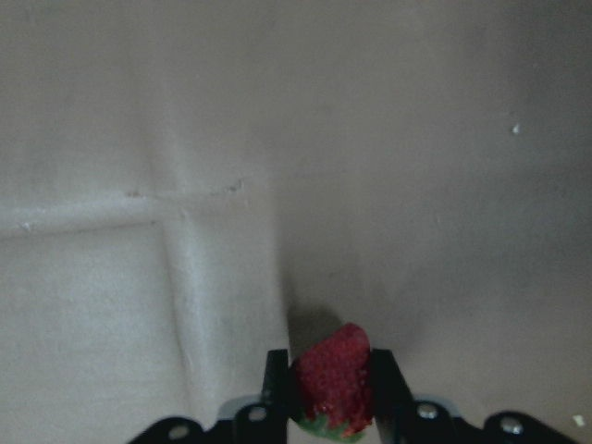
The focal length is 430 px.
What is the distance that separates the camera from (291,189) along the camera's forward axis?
156mm

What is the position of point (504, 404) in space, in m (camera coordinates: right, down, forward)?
(0.083, 0.074, 0.173)

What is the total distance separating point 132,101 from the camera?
14.9 centimetres

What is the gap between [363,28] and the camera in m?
0.146

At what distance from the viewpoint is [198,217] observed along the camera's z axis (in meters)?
0.156

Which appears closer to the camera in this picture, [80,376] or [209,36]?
[209,36]

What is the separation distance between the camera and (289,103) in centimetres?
15.0

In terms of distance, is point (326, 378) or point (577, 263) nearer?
point (326, 378)

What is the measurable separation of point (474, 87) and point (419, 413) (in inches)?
4.29

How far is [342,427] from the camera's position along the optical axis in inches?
5.28

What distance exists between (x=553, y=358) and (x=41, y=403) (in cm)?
20.3

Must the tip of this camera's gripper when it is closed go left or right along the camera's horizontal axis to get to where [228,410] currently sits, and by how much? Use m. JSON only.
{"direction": "left", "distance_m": 0.039}

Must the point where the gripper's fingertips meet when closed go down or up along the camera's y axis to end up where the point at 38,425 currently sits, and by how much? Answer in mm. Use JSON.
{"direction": "down", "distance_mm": 23}

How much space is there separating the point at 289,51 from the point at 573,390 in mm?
173

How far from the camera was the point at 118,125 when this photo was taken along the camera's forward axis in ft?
0.492

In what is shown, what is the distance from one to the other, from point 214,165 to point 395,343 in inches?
3.80

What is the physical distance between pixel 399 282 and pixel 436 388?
0.047 metres

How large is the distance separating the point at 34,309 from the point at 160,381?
0.054 m

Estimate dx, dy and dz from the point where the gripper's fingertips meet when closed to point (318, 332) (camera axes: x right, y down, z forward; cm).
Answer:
(-0.4, -1.5, 0.5)

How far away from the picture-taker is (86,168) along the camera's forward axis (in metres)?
0.152

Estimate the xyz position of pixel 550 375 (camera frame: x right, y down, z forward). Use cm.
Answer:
(10.1, 6.1, 17.1)

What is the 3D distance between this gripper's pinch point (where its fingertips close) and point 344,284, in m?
0.035

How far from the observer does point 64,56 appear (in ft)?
0.477

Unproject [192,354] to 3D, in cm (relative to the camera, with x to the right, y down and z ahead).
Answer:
(-4.0, 5.1, 16.6)
